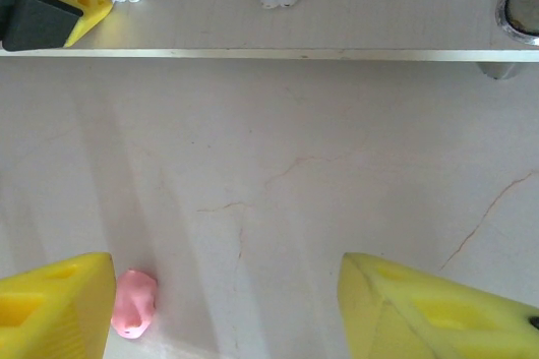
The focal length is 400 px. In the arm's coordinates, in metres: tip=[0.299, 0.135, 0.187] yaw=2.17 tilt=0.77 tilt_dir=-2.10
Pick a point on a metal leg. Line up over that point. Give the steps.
Metal leg: pixel (529, 2)
Spot straight below the gripper: (333, 237)
Error right in the image ≈ 0.094 m
Error up in the image ≈ 0.097 m
Image right, in the arm's axes = (cos(yaw), sin(yaw)) = (cos(2.17), sin(2.17)) = (-0.564, 0.826)
Image up, in the arm's axes = (-sin(yaw), cos(yaw)) = (-0.826, -0.564)
Move = error right * image right + error up * image up = 0.094 * (-0.564, 0.826) + 0.097 * (-0.826, -0.564) = (-0.133, 0.023) m
Target = tip + move = (0.299, 0.135) + (-0.133, 0.023) = (0.166, 0.158) m
Length of the move = sqrt((-0.133)^2 + 0.023^2) = 0.135 m
Lined up to begin with (within 0.02 m)? 0.135 >= 0.02, so no
